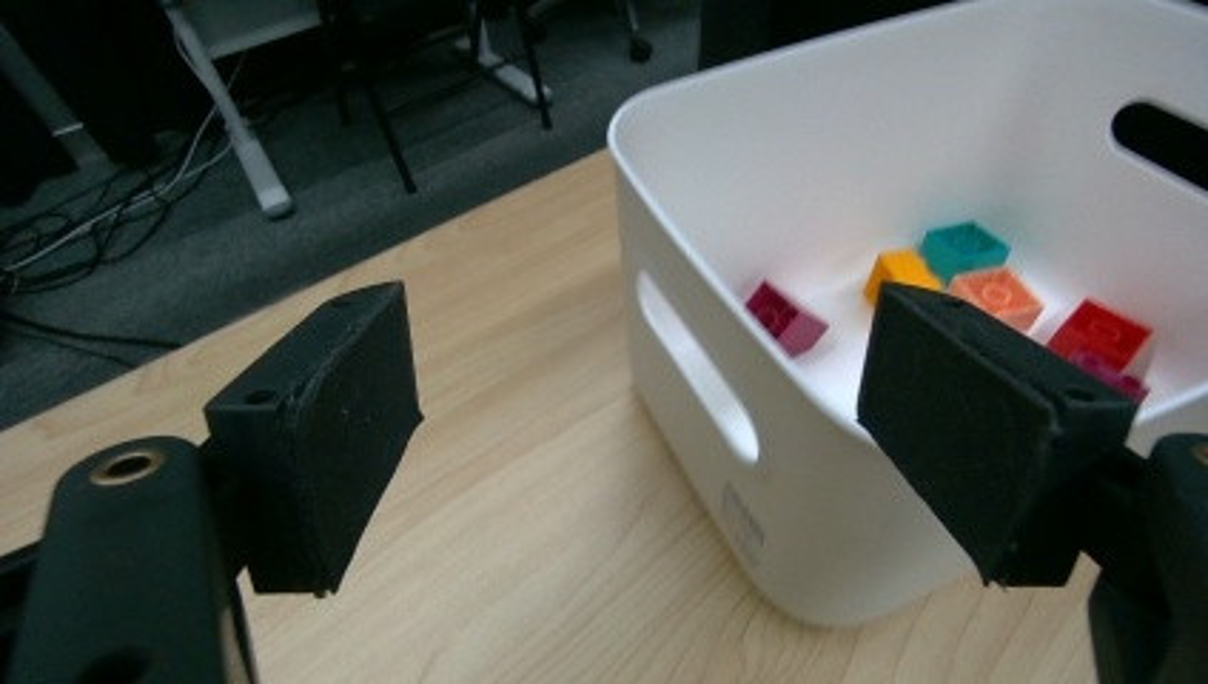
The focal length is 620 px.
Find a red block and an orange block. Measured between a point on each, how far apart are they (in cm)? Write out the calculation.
Red block: pixel (793, 326), depth ≈ 30.8 cm
Orange block: pixel (992, 289), depth ≈ 32.1 cm
Gap across the image ≈ 11.1 cm
Depth gap = 32.1 - 30.8 = 1.3 cm
Straight-line distance = √(gap across the image² + depth gap²) = √(11.1² + 1.3²) = 11.2 cm
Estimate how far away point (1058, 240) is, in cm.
33.3
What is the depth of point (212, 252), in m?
1.476
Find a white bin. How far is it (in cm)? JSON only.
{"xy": [915, 123], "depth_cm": 30.9}
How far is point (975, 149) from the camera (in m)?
0.335
